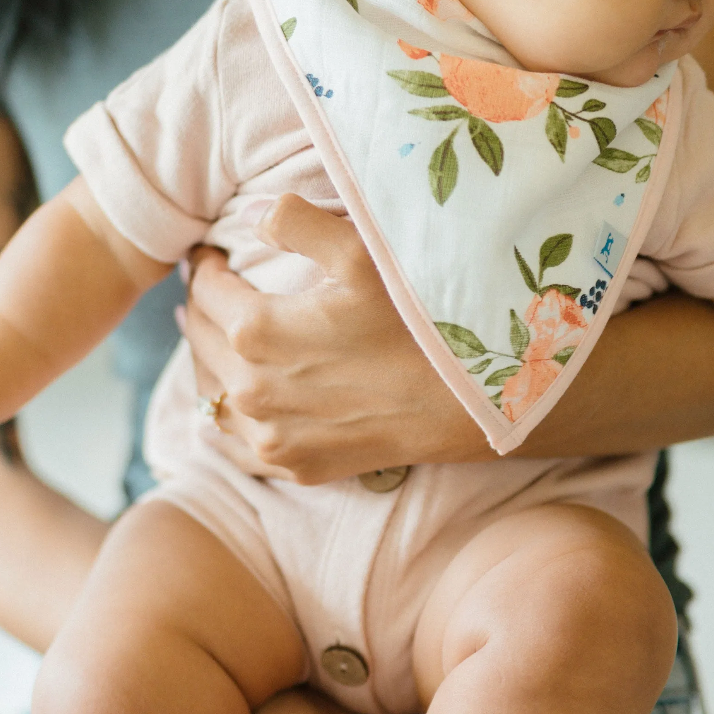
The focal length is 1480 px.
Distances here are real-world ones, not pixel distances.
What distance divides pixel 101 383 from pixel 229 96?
1300 millimetres

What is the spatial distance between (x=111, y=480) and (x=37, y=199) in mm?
570

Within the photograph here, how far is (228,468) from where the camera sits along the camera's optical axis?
2.57ft

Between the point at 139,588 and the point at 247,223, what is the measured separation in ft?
0.62

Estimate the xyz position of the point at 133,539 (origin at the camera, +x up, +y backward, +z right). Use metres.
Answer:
(-0.09, -0.76, -0.11)

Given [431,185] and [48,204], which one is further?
[48,204]

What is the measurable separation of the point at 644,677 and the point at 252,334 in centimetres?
25

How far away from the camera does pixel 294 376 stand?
735mm

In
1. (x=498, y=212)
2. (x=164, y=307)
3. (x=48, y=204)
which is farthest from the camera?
(x=164, y=307)

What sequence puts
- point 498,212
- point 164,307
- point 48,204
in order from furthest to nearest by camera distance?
1. point 164,307
2. point 48,204
3. point 498,212

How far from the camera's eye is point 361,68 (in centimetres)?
66

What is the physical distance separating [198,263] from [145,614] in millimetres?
191

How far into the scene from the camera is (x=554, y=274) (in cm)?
66

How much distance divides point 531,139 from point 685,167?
9 cm

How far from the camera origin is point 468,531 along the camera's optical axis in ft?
2.40

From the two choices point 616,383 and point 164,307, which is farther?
point 164,307

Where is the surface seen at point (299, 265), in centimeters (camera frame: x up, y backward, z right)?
(5, -74, -3)

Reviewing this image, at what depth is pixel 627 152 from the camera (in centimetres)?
67

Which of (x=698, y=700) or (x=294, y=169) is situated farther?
(x=698, y=700)

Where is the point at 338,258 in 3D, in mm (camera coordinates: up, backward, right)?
(45, -685, -8)

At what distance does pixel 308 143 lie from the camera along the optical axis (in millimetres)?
700

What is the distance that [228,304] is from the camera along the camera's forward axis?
29.6 inches

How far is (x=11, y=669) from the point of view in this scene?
3.88 ft
